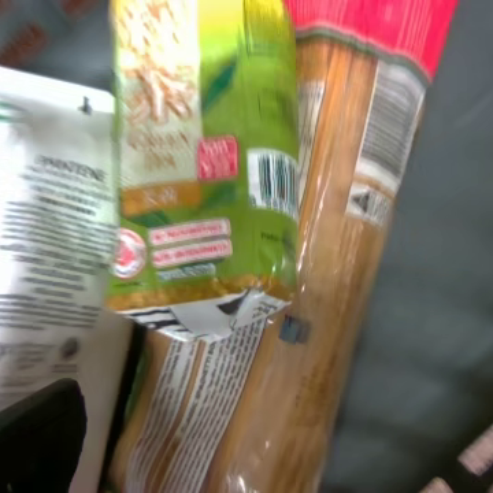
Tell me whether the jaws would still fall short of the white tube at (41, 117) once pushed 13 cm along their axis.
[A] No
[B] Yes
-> A
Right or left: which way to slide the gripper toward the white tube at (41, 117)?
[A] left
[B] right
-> A
